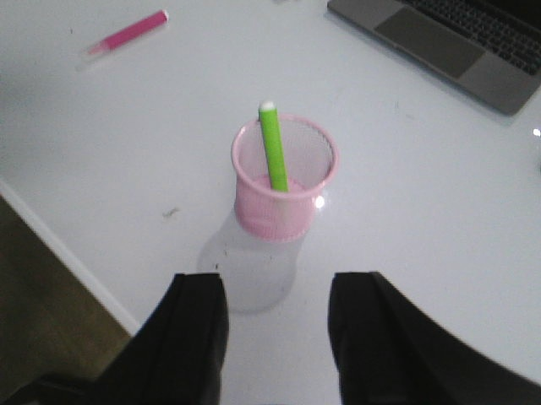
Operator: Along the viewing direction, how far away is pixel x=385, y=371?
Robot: Approximately 3in.
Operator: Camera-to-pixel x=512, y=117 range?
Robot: Approximately 21in.
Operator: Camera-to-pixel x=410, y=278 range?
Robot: Approximately 16in.
